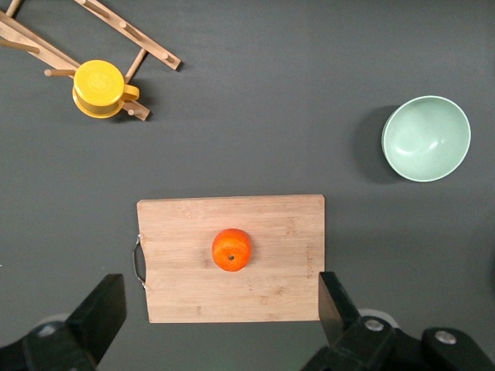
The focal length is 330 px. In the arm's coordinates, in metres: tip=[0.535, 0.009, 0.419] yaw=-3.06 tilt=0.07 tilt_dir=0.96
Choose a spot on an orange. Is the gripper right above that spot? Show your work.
Orange: at (230, 248)
Going straight down, the gripper lands at: (248, 170)
Error right in the picture ≈ -0.029 m
Error up in the picture ≈ -0.116 m
Picture right, in the arm's axes = (cos(yaw), sin(yaw)) = (cos(-3.06), sin(-3.06)) = (-0.997, -0.082)
Picture up, in the arm's axes = (-sin(yaw), cos(yaw)) = (0.082, -0.997)
Move = error right × picture right + error up × picture up = -0.029 × (-0.997, -0.082) + (-0.116) × (0.082, -0.997) = (0.019, 0.118) m
New position = tip + move = (0.535, 0.009) + (0.019, 0.118) = (0.554, 0.127) m
Length of the move = √(0.019² + 0.118²) = 0.120 m
Lined up (within 0.02 m)? 0.120 ≥ 0.02, so no
